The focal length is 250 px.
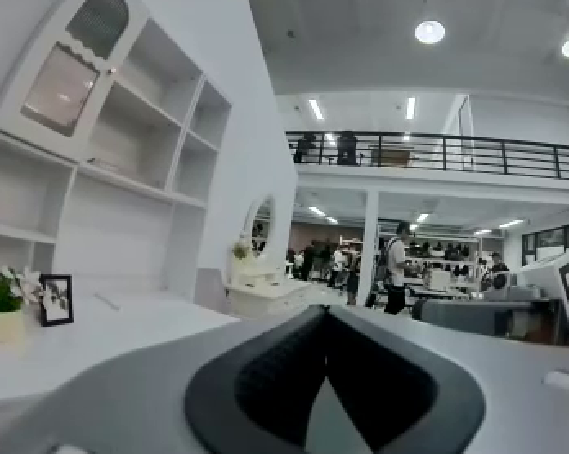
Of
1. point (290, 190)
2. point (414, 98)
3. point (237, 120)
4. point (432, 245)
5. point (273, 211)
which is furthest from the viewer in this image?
point (414, 98)

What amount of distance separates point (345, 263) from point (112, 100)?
646.6cm

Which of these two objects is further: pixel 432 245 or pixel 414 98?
pixel 414 98

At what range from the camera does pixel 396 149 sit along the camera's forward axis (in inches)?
193.24

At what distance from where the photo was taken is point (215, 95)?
4.152ft

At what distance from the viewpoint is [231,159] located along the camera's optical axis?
74.73 inches

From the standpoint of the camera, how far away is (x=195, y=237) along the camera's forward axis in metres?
1.348

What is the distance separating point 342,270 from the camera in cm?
659.2

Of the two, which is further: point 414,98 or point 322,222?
point 322,222

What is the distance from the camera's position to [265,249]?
2.660 meters

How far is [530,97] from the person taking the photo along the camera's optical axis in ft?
11.707

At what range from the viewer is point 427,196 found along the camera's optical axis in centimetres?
449.8

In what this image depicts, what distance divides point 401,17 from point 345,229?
6253mm

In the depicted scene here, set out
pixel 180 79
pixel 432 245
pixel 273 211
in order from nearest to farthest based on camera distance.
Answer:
pixel 180 79 → pixel 273 211 → pixel 432 245

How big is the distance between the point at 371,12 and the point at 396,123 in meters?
3.495

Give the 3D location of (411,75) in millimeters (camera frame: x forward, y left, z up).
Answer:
(4574, -2902, 3506)

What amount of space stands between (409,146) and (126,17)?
545.5 centimetres

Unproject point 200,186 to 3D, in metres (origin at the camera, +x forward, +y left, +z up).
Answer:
(1.340, 0.467, 0.212)

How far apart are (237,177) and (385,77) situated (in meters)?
4.967

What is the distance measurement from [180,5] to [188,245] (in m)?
1.408

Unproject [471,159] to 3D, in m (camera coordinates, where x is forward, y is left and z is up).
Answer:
(4.199, -3.972, 1.358)

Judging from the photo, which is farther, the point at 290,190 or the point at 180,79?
the point at 290,190

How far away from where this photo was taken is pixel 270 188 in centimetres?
260.6
